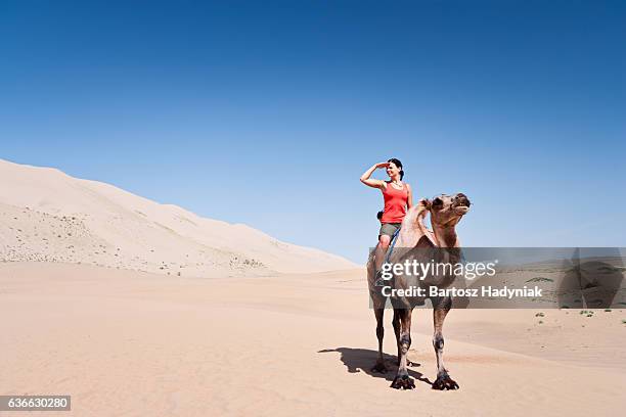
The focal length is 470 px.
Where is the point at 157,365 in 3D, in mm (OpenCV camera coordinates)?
(-2833, 2851, 8625)

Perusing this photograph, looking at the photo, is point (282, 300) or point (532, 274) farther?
point (532, 274)

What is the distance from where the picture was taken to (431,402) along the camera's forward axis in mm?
6711

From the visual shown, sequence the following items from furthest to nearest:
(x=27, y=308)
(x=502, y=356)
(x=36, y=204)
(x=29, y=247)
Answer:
(x=36, y=204) > (x=29, y=247) > (x=27, y=308) > (x=502, y=356)

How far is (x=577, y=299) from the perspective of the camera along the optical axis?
22906 mm

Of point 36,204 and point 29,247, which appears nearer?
point 29,247

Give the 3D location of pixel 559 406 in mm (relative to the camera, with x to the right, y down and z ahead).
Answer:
(3573, 2875, 6898)

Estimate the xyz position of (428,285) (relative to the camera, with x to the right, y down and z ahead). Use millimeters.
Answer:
(1784, 1197, 7363)

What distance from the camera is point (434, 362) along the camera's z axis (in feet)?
33.2

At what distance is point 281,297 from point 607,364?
1650 centimetres

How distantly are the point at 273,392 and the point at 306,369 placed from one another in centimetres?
152

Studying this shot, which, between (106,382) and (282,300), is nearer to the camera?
(106,382)

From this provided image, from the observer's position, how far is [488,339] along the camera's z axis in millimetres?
17453

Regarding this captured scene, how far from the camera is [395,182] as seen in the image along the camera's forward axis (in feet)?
27.7

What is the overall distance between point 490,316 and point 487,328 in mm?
2365

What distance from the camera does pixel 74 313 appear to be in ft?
48.8

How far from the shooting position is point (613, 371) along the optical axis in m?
10.8

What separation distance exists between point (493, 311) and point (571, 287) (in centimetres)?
509

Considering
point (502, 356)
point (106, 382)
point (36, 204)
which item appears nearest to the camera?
point (106, 382)

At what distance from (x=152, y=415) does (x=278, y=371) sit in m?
2.56

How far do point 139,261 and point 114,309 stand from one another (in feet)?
106

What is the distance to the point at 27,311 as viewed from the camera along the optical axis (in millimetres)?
15258

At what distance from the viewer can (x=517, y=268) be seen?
40.2 m
